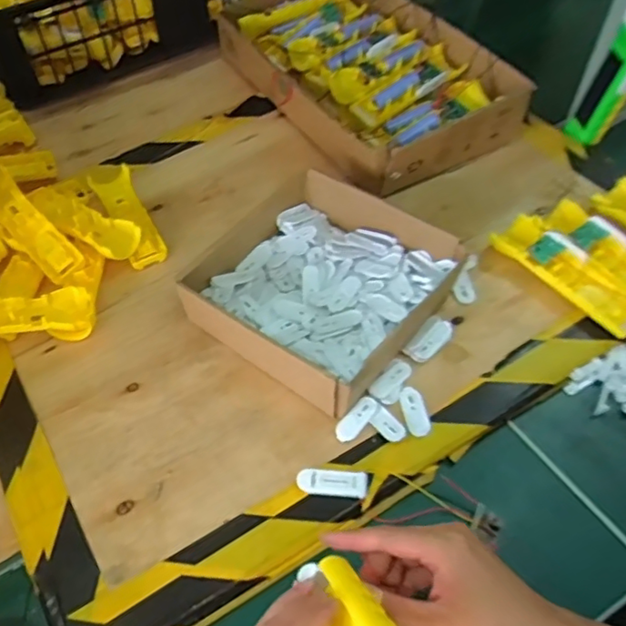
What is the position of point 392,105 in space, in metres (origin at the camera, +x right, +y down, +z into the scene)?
(0.093, -0.250, 0.735)

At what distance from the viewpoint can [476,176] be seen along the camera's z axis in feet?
2.440

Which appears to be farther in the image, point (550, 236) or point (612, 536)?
point (550, 236)

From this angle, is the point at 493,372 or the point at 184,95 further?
the point at 184,95

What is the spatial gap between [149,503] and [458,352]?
12.67 inches

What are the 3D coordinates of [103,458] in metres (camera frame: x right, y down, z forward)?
(-0.192, 0.133, 0.500)

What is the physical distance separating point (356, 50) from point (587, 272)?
408 millimetres

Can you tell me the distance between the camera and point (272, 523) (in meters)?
0.471

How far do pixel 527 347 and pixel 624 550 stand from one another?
0.631ft

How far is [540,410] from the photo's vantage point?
1.837 feet

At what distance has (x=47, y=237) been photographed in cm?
60.8

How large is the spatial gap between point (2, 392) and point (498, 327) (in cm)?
50.2

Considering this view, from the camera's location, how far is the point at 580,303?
0.606 metres

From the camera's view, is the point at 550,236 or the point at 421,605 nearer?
the point at 421,605

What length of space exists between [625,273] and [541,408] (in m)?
0.172

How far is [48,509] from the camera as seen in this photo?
18.44 inches

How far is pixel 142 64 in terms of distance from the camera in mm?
901

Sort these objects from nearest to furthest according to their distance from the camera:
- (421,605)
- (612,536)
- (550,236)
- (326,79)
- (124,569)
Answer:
1. (421,605)
2. (124,569)
3. (612,536)
4. (550,236)
5. (326,79)

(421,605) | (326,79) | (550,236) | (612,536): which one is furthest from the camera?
(326,79)

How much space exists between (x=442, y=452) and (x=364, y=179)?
34.2 centimetres

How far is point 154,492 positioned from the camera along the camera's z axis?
48.0cm

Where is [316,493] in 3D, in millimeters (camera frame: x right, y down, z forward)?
(2, 154, 482)

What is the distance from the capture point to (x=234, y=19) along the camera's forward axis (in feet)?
2.750
